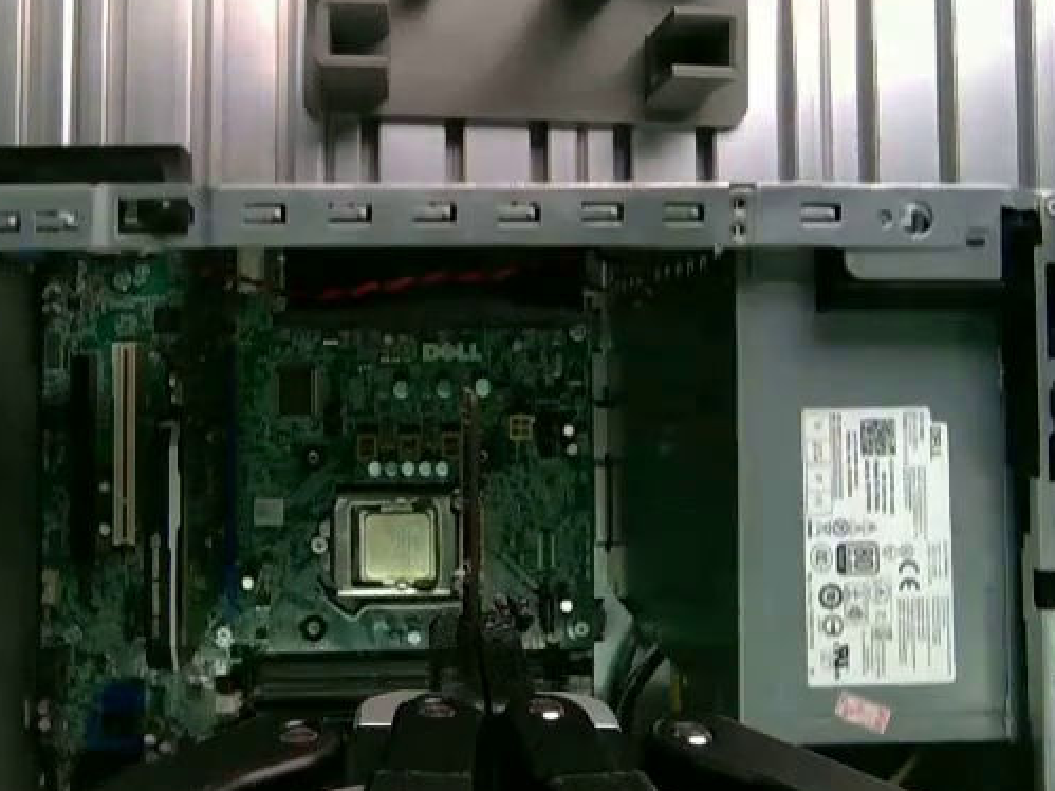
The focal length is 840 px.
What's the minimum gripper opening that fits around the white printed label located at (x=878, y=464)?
4.2 cm
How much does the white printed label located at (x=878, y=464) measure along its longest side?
7.7 cm
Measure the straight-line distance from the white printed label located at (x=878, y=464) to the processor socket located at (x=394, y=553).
20.2 cm
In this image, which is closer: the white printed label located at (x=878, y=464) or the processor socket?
the white printed label
